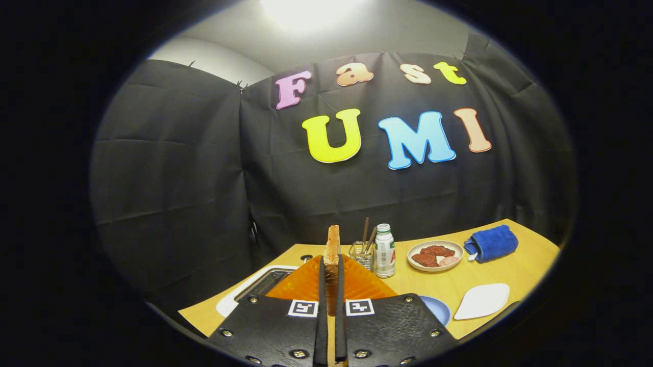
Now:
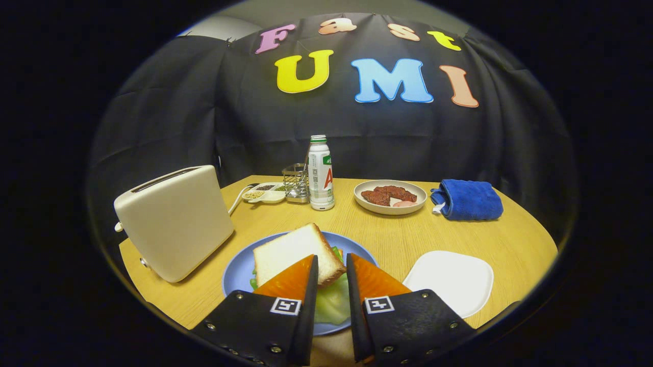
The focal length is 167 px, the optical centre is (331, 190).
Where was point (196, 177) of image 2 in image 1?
hidden
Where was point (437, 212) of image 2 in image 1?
[472, 259]
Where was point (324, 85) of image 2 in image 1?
[358, 154]
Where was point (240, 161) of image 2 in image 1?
[280, 231]
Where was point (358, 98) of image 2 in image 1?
[391, 165]
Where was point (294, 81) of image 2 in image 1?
[327, 148]
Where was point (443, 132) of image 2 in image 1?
[465, 183]
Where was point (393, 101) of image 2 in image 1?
[422, 164]
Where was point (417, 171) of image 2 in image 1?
[448, 223]
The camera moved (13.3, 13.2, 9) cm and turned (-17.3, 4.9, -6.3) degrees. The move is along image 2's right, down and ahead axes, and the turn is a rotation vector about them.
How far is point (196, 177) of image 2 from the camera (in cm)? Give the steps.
In image 1: hidden, so can't triangulate
Estimated depth ≈ 20.2 cm
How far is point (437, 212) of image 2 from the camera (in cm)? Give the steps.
In image 1: (472, 259)
Lens distortion: too large to triangulate
Estimated depth ≈ 36.7 cm
